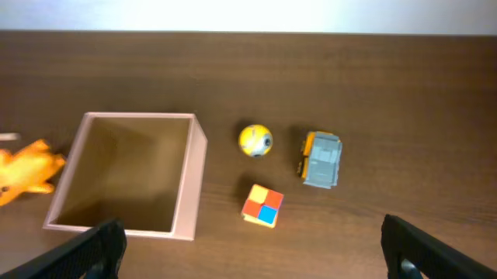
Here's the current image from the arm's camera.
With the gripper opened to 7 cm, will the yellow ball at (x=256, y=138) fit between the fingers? Yes
